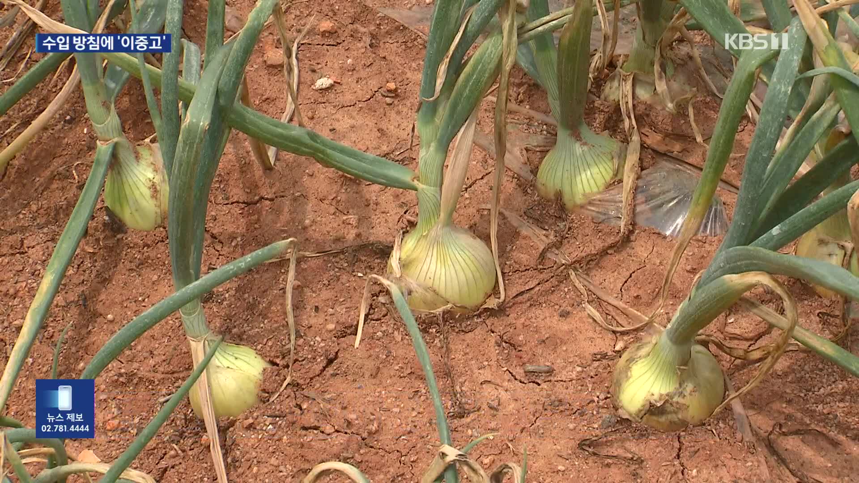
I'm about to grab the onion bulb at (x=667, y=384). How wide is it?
8.5 cm
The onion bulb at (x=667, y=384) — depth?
89.6 cm
